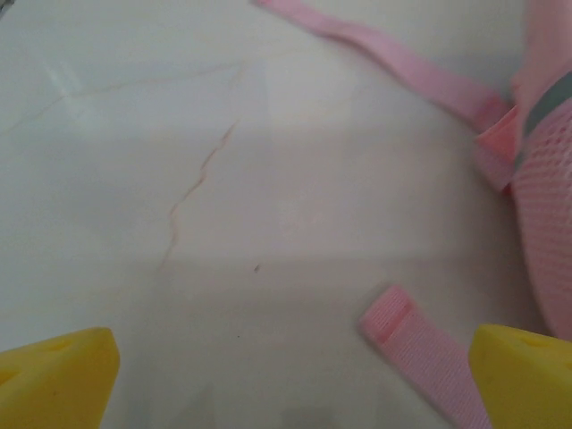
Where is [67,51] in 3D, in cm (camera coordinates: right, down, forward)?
(-17.2, -12.8, 27.4)

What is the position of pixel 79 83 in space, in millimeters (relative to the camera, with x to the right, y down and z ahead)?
(-149, -94, 251)

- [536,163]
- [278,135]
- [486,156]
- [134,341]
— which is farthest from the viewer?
[278,135]

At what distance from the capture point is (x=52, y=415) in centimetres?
7.1

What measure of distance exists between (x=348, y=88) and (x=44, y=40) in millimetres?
249

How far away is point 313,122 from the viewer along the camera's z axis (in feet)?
0.725

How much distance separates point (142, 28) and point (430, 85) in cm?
23.2

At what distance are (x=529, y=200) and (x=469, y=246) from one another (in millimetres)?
51

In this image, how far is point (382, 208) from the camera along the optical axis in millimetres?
185

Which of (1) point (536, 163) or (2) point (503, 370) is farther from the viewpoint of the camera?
(1) point (536, 163)

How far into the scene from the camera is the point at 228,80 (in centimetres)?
24.6

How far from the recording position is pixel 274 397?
0.139m

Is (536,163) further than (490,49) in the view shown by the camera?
No

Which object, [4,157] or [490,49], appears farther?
[490,49]

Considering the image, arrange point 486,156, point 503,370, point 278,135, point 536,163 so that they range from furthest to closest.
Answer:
point 278,135, point 486,156, point 536,163, point 503,370

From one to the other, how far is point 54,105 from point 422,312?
262 mm

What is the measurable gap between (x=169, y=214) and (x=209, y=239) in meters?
0.028

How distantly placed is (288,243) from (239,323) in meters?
0.045

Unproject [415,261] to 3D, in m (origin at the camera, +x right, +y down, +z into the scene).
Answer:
(0.062, 0.023, 0.168)

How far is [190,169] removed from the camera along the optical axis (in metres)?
0.203

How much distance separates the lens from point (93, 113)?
23.2 centimetres

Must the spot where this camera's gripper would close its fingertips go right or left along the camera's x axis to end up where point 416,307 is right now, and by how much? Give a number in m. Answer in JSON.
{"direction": "right", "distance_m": 0.056}

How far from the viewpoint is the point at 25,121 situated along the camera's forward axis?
0.230m

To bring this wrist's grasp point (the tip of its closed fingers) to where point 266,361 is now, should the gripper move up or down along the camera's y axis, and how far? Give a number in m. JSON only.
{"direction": "down", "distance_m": 0.027}

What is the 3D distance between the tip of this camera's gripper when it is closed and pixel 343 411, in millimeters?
62

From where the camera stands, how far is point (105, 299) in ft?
0.531

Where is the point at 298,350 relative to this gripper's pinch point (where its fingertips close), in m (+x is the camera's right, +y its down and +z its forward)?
(0.004, 0.023, 0.054)
